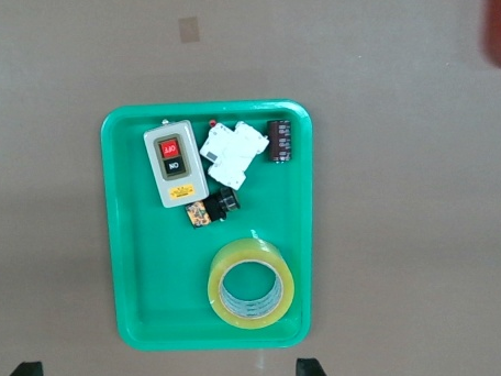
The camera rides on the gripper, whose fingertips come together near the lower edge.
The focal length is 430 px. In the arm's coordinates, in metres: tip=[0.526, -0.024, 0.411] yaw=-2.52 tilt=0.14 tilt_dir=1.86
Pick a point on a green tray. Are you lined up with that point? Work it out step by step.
Green tray: at (163, 256)
Spot straight below the gripper: (203, 192)
Offset right in the picture ~ -0.060 m
Offset up in the picture ~ -0.098 m
Picture right, in the arm's axes = (cos(yaw), sin(yaw)) = (cos(-2.52), sin(-2.52)) = (-0.813, -0.582)
Picture up, in the arm's axes = (-sin(yaw), cos(yaw)) = (0.582, -0.813)
Move = offset right * picture right + offset up * picture up = -0.060 * (-0.813, -0.582) + (-0.098) * (0.582, -0.813) = (-0.008, 0.115) m
New position = tip + move = (0.526, -0.024) + (-0.008, 0.115) = (0.518, 0.091) m
Distance to move = sqrt((-0.008)**2 + 0.115**2) = 0.115 m
Lined up (within 0.02 m)? 0.115 >= 0.02, so no
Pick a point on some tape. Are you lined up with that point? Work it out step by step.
Tape: at (257, 312)
Spot straight below the gripper: (203, 192)
Offset right in the picture ~ 0.067 m
Offset up in the picture ~ -0.165 m
Picture right, in the arm's axes = (cos(yaw), sin(yaw)) = (cos(-2.52), sin(-2.52)) = (-0.813, -0.582)
Picture up, in the arm's axes = (-sin(yaw), cos(yaw)) = (0.582, -0.813)
Move = offset right * picture right + offset up * picture up = 0.067 * (-0.813, -0.582) + (-0.165) * (0.582, -0.813) = (-0.151, 0.095) m
New position = tip + move = (0.526, -0.024) + (-0.151, 0.095) = (0.375, 0.071) m
Distance to move = sqrt((-0.151)**2 + 0.095**2) = 0.178 m
Lined up (within 0.02 m)? 0.178 >= 0.02, so no
